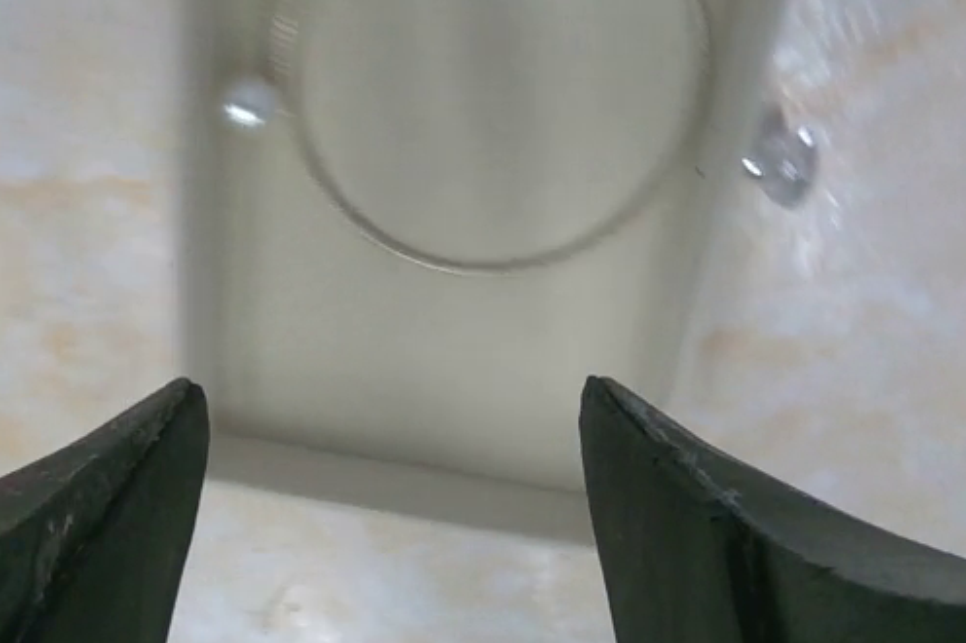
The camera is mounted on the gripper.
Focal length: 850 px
fingertip plane to the beige compartmented tray at pixel (452,228)	8.1 centimeters.
the beige compartmented tray at pixel (452,228) left or right of hand	Right.
